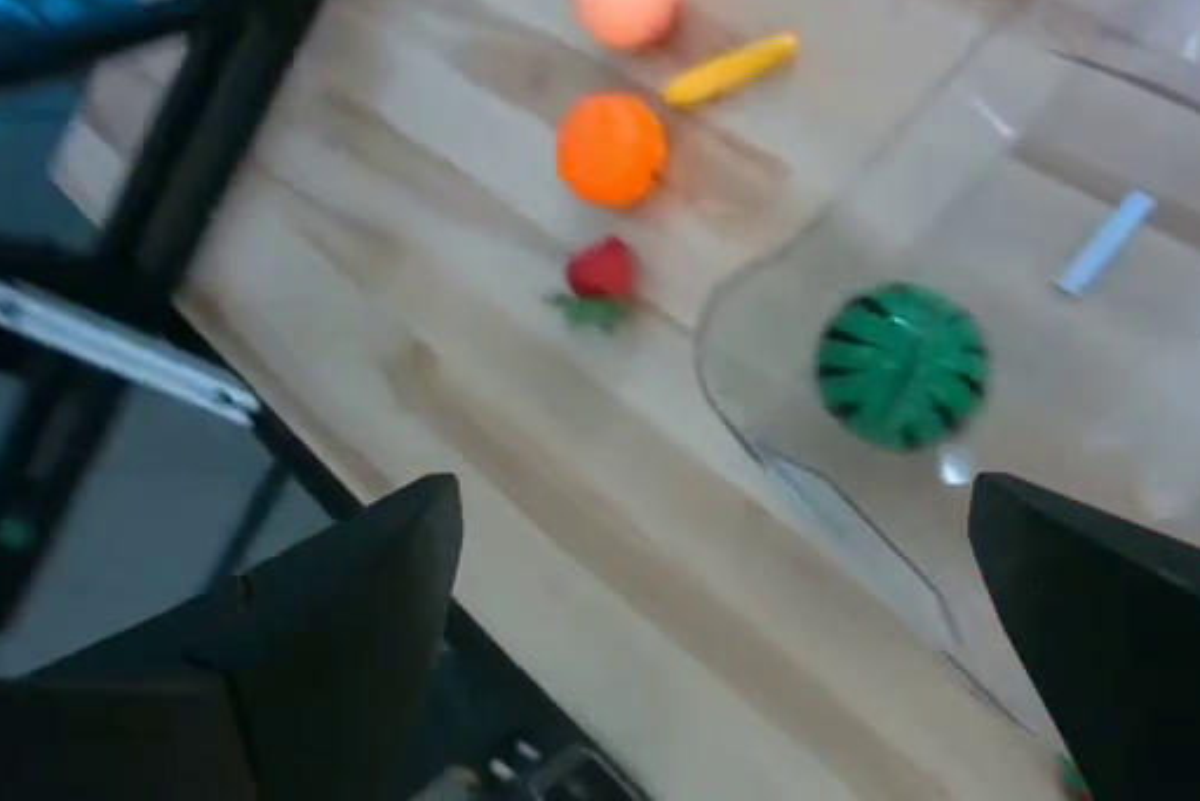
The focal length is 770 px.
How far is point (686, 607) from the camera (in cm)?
34.8
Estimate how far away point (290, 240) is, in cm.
47.6
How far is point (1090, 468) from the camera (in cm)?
28.7
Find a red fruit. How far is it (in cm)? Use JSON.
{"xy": [600, 271], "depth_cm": 35.2}
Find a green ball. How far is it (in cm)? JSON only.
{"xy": [900, 355], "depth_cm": 26.9}
